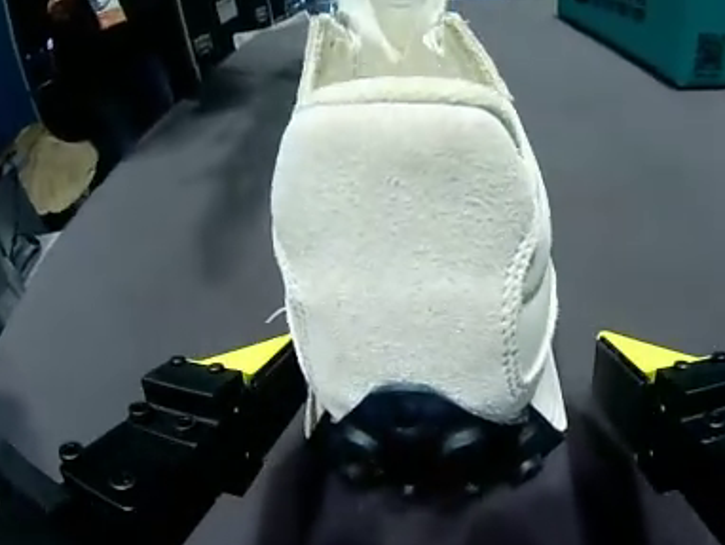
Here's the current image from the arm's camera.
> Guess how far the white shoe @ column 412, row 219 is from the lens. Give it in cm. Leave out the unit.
5.9
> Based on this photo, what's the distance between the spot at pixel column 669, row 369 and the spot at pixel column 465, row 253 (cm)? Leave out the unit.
5.7
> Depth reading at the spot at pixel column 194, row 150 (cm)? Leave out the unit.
36.6
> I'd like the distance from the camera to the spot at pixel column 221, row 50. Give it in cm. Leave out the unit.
194.4
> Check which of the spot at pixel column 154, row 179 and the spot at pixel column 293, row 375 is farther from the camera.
spot at pixel column 154, row 179
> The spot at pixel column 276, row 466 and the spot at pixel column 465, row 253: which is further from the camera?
spot at pixel column 276, row 466
